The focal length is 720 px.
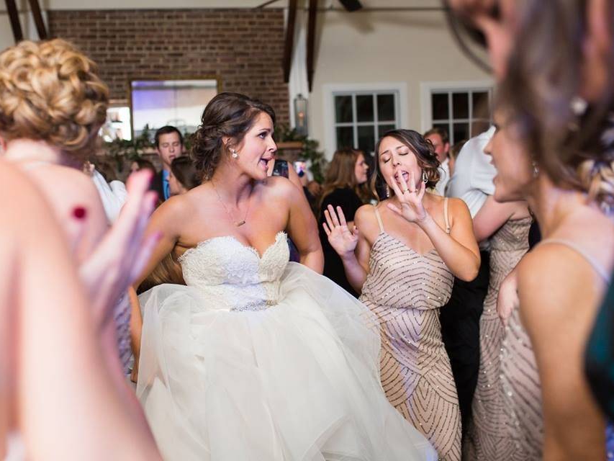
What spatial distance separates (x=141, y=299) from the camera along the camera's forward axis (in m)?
2.66

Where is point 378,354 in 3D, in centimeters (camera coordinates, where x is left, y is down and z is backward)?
(-27, 46, -269)

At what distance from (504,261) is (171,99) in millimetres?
7106

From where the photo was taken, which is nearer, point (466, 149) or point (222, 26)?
point (466, 149)

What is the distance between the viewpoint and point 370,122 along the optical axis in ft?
32.5

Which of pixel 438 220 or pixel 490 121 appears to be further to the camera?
pixel 438 220

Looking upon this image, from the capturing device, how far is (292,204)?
3.00 meters

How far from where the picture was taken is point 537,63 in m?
0.72

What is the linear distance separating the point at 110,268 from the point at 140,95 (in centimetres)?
886

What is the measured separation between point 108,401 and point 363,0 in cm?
959

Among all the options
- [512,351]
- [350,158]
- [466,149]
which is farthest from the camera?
[350,158]

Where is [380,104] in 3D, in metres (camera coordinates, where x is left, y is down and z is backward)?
(-1.01, -1.72, -9.96)

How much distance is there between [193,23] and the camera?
372 inches

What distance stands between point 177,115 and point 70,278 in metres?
8.90

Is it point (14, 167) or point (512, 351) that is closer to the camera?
point (14, 167)

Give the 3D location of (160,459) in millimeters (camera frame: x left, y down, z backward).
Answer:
(182, 284, -896)

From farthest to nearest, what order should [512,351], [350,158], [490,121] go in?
[350,158]
[512,351]
[490,121]

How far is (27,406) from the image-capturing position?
2.53 feet

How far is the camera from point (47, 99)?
4.61ft

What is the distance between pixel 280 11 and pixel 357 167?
16.9 feet

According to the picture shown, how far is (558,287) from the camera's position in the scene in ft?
3.71

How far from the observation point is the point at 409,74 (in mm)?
9879

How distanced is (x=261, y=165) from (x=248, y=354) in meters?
0.79
